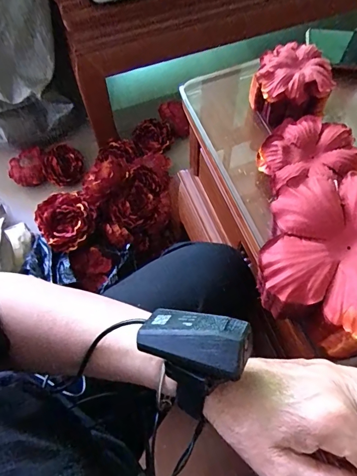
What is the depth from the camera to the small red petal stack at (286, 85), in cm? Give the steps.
Edge pixels: (295, 41), (295, 120)
Physical size across the view ≈ 9.4 cm
Size in pixels = 120 - 41 = 79 px
Focal length ≈ 370 px
Distance = focal length · physical size / size in pixels = 370 · 9.4 / 79 = 44.0 cm
